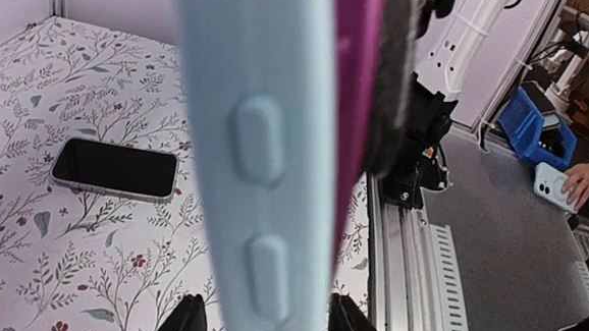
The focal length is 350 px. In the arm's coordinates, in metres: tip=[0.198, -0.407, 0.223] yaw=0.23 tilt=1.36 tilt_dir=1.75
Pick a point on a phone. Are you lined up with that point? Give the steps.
Phone: at (104, 168)
Going straight down, the gripper lands at: (267, 311)
Offset right in the picture ≈ -0.144 m
Offset up in the picture ≈ 0.231 m
Picture right, in the arm's axes = (cos(yaw), sin(yaw)) = (cos(0.23), sin(0.23)) = (0.974, 0.228)
Picture up, in the arm's axes = (-sin(yaw), cos(yaw)) = (-0.228, 0.974)
Move = offset right · picture right + offset up · picture up = -0.144 · (0.974, 0.228) + 0.231 · (-0.228, 0.974) = (-0.193, 0.192) m
Goal = tip + move = (0.198, -0.407) + (-0.193, 0.192) = (0.005, -0.215) m
Length of the move = √((-0.193)² + 0.192²) = 0.272 m
Lined up (within 0.02 m)? 0.272 ≥ 0.02, so no
